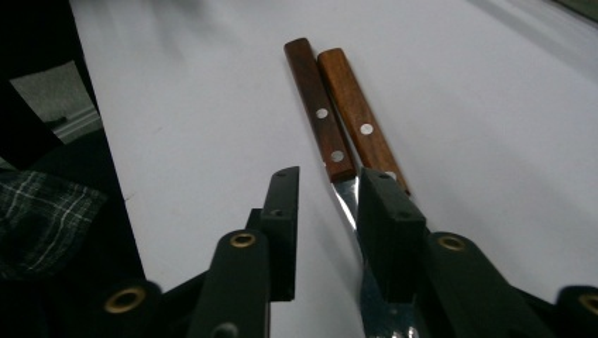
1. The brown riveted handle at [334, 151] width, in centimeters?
About 1.3 centimeters
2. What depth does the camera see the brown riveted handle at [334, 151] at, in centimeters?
About 14.3 centimeters
